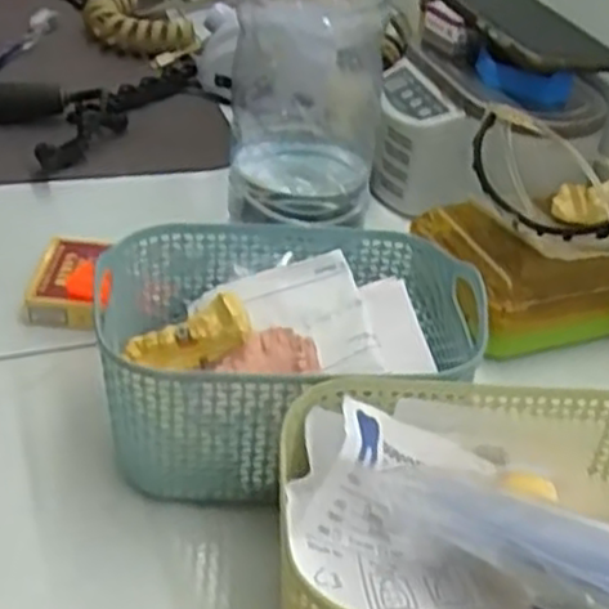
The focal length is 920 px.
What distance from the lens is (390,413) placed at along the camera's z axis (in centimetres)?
38.2

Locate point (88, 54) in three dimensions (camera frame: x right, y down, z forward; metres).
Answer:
(-0.205, -0.238, 0.865)

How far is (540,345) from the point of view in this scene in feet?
1.73

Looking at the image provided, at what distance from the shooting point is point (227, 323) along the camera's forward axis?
427 millimetres

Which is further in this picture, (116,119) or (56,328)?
(116,119)

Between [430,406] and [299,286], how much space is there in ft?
0.38

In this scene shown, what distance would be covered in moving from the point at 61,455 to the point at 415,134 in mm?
327

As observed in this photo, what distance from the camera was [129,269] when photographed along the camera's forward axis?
45.9 centimetres

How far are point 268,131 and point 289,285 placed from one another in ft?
0.47

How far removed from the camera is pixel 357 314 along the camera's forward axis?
459 mm

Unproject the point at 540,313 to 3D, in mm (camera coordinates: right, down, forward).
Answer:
(132, 5, 511)

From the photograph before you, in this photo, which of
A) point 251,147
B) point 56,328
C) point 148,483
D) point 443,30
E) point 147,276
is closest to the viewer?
point 148,483

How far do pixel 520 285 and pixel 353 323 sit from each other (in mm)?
115

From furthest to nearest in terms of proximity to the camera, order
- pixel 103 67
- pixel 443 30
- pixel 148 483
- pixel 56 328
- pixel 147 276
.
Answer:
pixel 103 67, pixel 443 30, pixel 56 328, pixel 147 276, pixel 148 483

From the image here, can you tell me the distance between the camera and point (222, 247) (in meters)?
0.47

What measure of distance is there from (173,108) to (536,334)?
1.261ft

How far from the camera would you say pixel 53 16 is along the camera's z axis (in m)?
0.90

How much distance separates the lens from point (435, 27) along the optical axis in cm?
65.8

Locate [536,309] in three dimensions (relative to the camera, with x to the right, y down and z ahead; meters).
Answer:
(0.130, 0.003, 0.509)

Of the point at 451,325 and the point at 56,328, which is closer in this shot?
the point at 451,325

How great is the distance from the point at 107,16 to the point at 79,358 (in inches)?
19.01

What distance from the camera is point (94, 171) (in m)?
0.67
